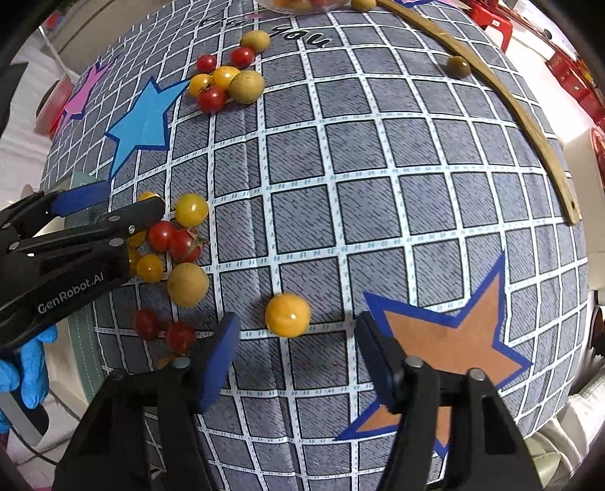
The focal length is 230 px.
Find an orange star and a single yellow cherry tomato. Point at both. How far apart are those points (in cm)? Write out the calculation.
Orange star: pixel (454, 339), depth ≈ 11.5 cm
Single yellow cherry tomato: pixel (287, 314), depth ≈ 11.5 cm
Difference in the image plane ≈ 10.6 cm
Depth difference = 11.5 - 11.5 = 0.0 cm
Straight-line distance = sqrt(difference in the image plane^2 + depth difference^2) = sqrt(10.6^2 + 0.0^2) = 10.6 cm
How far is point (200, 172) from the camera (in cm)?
14.7
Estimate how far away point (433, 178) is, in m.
0.122
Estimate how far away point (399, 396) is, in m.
0.061
